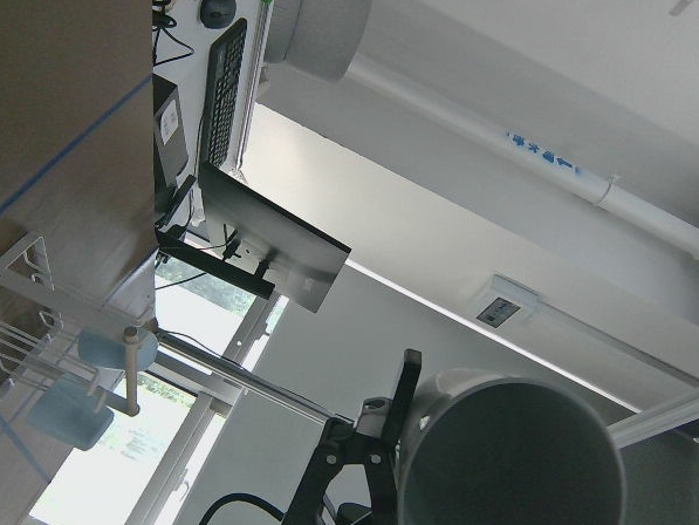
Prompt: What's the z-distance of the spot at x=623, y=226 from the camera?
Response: About 255.1 cm.

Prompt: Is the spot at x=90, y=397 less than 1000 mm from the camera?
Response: Yes.

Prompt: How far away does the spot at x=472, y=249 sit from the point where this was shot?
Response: About 253.3 cm.

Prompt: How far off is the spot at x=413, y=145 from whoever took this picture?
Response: About 244.6 cm.

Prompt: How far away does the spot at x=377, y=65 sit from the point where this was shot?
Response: About 245.3 cm.

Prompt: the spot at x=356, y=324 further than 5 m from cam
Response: No.

